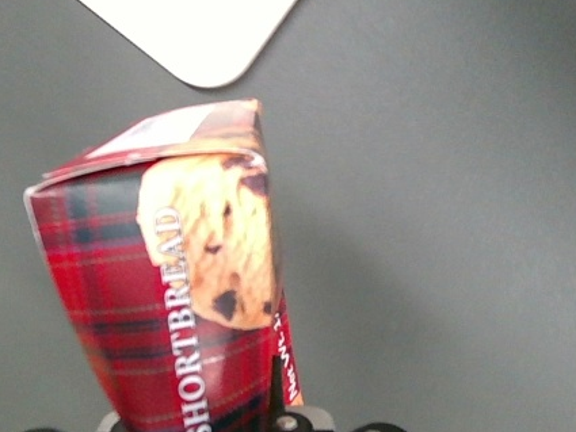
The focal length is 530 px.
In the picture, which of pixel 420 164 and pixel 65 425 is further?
pixel 65 425

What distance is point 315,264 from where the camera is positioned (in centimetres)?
35.6

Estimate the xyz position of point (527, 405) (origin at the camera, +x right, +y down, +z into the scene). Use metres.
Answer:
(0.161, 0.128, 0.363)

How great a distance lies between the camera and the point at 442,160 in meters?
0.340

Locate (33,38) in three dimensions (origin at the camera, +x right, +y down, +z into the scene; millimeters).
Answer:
(-168, -117, 334)

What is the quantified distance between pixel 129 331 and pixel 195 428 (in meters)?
0.021

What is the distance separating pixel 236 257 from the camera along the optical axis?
8.3 cm

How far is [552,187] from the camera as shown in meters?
0.339

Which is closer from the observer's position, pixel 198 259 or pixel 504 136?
pixel 198 259

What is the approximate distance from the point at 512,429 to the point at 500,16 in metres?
0.272

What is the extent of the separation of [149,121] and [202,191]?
4.7cm

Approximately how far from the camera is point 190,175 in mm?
77

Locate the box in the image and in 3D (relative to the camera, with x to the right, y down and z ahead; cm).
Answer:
[182, 324], at (-1.7, 1.7, 8.2)

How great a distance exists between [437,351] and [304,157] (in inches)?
6.24

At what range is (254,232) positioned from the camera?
0.272 feet

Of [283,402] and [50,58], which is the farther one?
[50,58]

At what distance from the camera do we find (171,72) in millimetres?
336

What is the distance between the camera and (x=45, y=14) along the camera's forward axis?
1.087 feet
